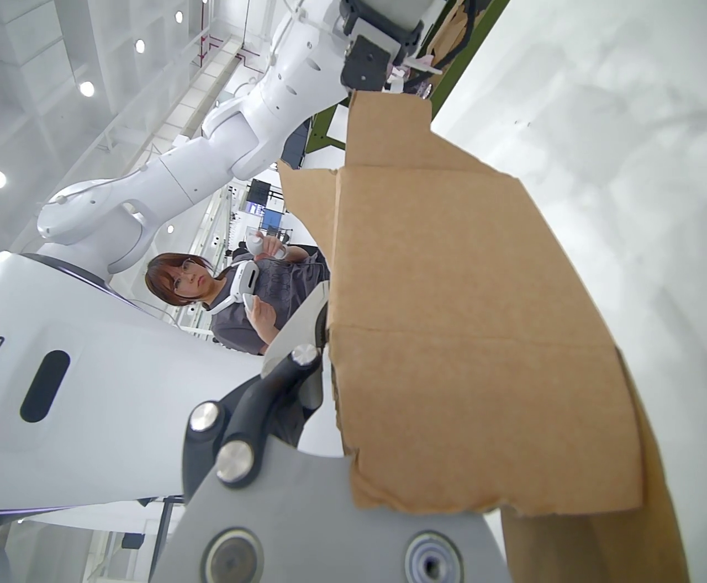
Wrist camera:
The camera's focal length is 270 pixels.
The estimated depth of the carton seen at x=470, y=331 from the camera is 6.4 centimetres.
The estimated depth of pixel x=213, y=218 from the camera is 544.8 centimetres.
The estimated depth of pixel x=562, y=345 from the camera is 6.3 centimetres.
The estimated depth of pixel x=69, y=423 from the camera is 23.5 centimetres.
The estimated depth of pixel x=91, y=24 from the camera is 307.1 centimetres.
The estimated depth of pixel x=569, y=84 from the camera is 24.3 centimetres.
